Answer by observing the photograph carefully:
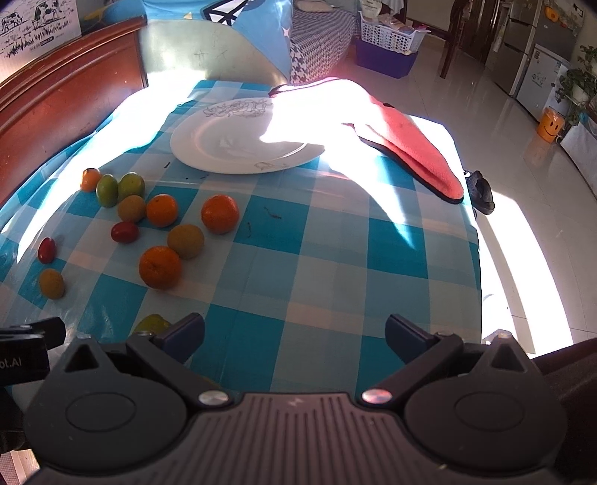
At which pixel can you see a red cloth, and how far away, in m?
(410, 146), 0.289 m

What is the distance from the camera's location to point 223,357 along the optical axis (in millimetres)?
174

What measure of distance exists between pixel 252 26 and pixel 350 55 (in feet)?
5.413

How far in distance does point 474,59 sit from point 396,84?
3.098 m

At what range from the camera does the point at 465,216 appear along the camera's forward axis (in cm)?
26.9

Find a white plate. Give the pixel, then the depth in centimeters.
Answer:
[238,135], 32.5 centimeters

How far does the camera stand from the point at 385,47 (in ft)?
4.355

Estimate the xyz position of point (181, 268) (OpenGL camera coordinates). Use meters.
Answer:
(-0.091, -0.014, -0.212)

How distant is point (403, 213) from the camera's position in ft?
0.857

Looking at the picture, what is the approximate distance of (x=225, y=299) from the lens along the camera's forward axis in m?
0.199

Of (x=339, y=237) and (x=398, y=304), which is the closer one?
(x=398, y=304)

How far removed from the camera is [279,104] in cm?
37.5

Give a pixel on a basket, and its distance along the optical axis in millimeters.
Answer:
(388,33), 1236 millimeters

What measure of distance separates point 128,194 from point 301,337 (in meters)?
0.214

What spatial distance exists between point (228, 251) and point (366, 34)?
6.054 feet

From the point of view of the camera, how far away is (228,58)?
422mm

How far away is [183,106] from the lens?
1.301ft

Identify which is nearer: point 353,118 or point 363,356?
point 363,356

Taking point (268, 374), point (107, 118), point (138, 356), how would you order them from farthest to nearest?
1. point (107, 118)
2. point (268, 374)
3. point (138, 356)

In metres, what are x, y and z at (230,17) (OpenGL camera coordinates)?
(-0.113, 0.409, -0.349)
